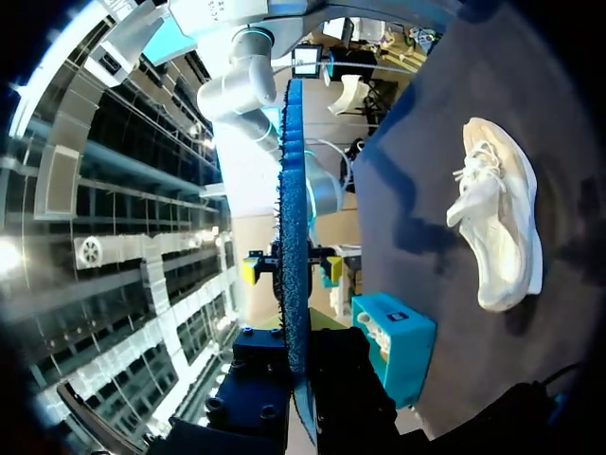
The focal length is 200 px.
The offset in depth of the spot at pixel (253, 304) relative to the spot at pixel (263, 176) is 75cm.
Looking at the spot at pixel (414, 376) and the spot at pixel (151, 189), the camera sits closer to the spot at pixel (414, 376).
Measured from the camera, the spot at pixel (188, 203) is 613cm away.
The actual distance between the spot at pixel (263, 176) and the spot at pixel (253, 304) is close to 178cm.
